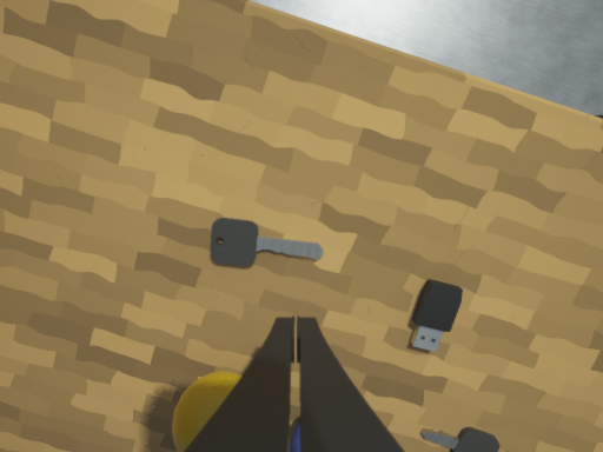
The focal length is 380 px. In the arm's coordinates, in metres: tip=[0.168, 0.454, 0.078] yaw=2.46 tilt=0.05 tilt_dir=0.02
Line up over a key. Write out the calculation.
Key: at (250, 243)
Where the gripper would land: (299, 279)
Error right in the image ≈ -0.024 m
Error up in the image ≈ 0.019 m
Image right, in the arm's axes = (cos(yaw), sin(yaw)) = (cos(2.46), sin(2.46)) = (-0.777, 0.630)
Image up, in the arm's axes = (-sin(yaw), cos(yaw)) = (-0.630, -0.777)
Move = error right * image right + error up * image up = -0.024 * (-0.777, 0.630) + 0.019 * (-0.630, -0.777) = (0.007, -0.030) m
Goal = tip + move = (0.168, 0.454) + (0.007, -0.030) = (0.175, 0.424) m
Length of the move = sqrt(0.007^2 + (-0.030)^2) = 0.031 m
Lined up already (within 0.02 m)? 0.031 >= 0.02, so no
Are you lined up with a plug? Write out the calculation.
Plug: at (435, 313)
Where the gripper would land: (299, 279)
Error right in the image ≈ 0.065 m
Error up in the image ≈ -0.013 m
Image right, in the arm's axes = (cos(yaw), sin(yaw)) = (cos(2.46), sin(2.46)) = (-0.777, 0.630)
Image up, in the arm's axes = (-sin(yaw), cos(yaw)) = (-0.630, -0.777)
Move = error right * image right + error up * image up = 0.065 * (-0.777, 0.630) + (-0.013) * (-0.630, -0.777) = (-0.042, 0.051) m
Goal = tip + move = (0.168, 0.454) + (-0.042, 0.051) = (0.126, 0.505) m
Length of the move = sqrt((-0.042)^2 + 0.051^2) = 0.066 m
Lined up (within 0.02 m)? 0.066 >= 0.02, so no
